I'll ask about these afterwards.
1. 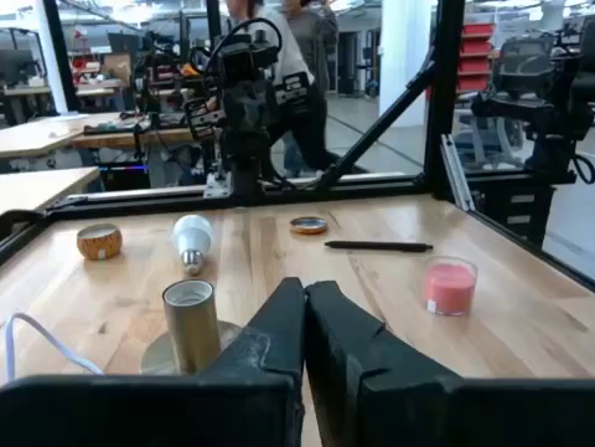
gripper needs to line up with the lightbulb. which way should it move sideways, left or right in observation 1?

left

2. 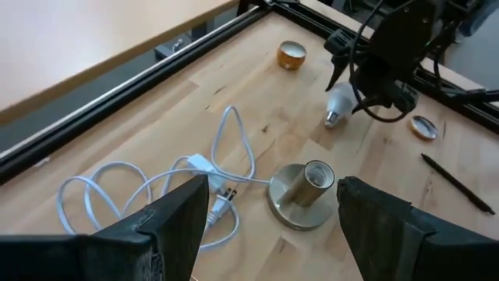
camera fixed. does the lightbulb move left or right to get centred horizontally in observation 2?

left

